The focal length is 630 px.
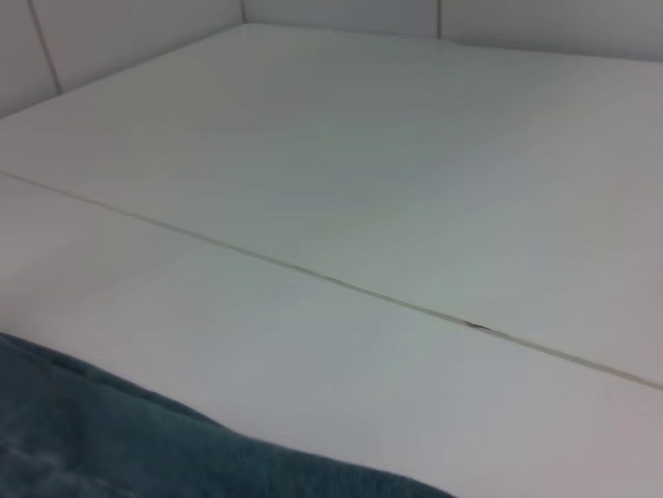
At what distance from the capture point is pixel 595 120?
2.102 ft

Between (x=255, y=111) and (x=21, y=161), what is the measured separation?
0.876 ft

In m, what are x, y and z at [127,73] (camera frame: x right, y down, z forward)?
(-0.314, -0.265, 0.945)

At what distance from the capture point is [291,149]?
2.182 feet

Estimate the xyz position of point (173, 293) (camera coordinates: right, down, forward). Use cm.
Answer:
(-12.0, 3.1, 45.9)

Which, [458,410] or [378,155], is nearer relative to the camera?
[458,410]

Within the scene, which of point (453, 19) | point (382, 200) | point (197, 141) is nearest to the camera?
point (382, 200)

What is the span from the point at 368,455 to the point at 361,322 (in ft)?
0.352

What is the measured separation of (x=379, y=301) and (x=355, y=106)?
38.8cm

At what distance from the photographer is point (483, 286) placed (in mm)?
430

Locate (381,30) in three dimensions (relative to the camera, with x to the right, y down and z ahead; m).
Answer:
(0.066, -0.332, 0.952)

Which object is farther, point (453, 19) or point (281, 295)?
point (453, 19)

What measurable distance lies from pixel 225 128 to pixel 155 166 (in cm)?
11.1

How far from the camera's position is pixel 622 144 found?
1.943 feet

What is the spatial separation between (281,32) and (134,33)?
0.815 feet

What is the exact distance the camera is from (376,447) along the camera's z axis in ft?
1.058

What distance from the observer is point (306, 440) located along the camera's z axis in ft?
1.084

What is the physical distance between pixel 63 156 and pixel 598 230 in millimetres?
555

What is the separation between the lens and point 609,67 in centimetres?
75.1

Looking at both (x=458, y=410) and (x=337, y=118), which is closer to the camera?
(x=458, y=410)

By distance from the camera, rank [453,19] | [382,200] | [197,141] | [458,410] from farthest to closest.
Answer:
[453,19] > [197,141] > [382,200] > [458,410]

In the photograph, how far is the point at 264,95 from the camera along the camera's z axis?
0.812 metres

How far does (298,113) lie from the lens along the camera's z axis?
2.467 feet
